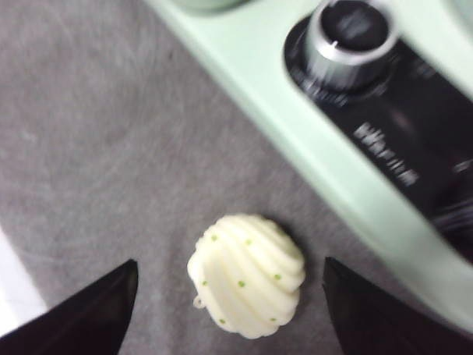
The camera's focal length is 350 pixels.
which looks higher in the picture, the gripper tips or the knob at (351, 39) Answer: the knob at (351, 39)
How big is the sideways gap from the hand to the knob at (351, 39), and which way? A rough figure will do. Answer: 4 centimeters to the right
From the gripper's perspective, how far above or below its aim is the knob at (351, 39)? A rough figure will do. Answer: 8 centimeters up
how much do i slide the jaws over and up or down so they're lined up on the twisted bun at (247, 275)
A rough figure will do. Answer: 1 centimeter to the right, 2 centimeters down
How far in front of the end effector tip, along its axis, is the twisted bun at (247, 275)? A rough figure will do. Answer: 3 centimeters
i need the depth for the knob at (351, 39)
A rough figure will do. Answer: 13 centimeters
